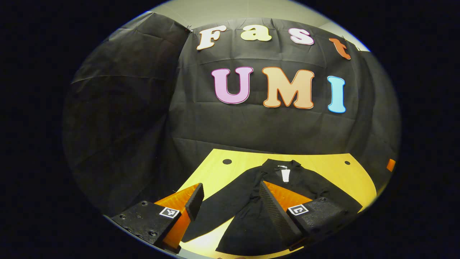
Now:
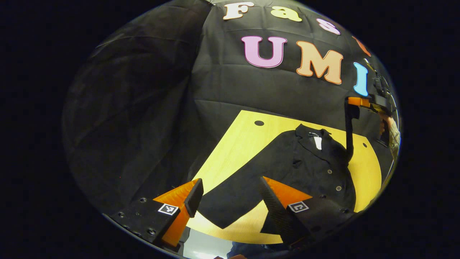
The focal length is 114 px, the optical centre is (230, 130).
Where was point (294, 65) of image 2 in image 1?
[261, 97]
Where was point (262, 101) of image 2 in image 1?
[233, 138]
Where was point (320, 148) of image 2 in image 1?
[286, 180]
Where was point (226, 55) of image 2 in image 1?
[198, 93]
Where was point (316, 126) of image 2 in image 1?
[288, 156]
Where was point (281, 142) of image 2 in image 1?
[244, 180]
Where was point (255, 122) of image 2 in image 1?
[223, 161]
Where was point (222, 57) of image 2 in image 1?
[195, 95]
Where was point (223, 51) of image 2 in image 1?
[196, 89]
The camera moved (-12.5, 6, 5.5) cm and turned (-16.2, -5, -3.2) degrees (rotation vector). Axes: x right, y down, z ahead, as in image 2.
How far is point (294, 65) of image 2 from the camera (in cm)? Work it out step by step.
Same point in image 1: (261, 97)
Lens distortion: too large to triangulate
Estimated depth ≈ 52.9 cm
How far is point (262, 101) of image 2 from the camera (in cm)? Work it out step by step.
Same point in image 1: (233, 138)
Lens distortion: too large to triangulate
Estimated depth ≈ 75.3 cm
